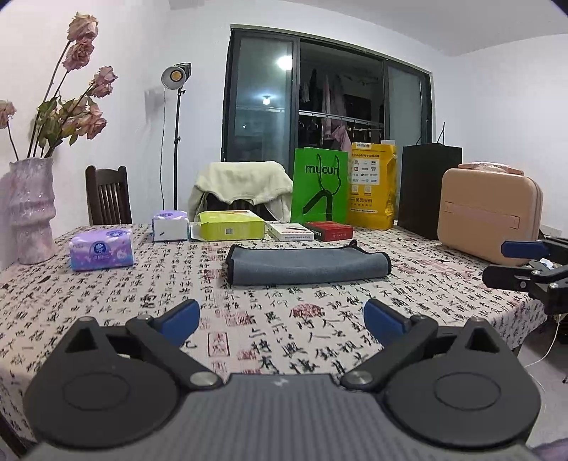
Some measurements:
1. From the camera's point of view, is the point at (173, 70) or the point at (443, 75) farther away? Reply in plain English.
The point at (443, 75) is the more distant one.
2. Work out how far the point at (140, 168) is from the camera's viewpoint. Reply in plain English.
Looks like 5.3 ft.
3. From where the camera sits, does the point at (245, 207) lie nearer than the point at (242, 144)?
yes
4. So how far is the point at (140, 168) from the point at (464, 309)? Reply in plain English.
Estimated: 6.2 ft.
5. Of the point at (464, 309) and the point at (425, 49), which lies nearer to the camera? Reply in plain English.
The point at (464, 309) is closer to the camera.
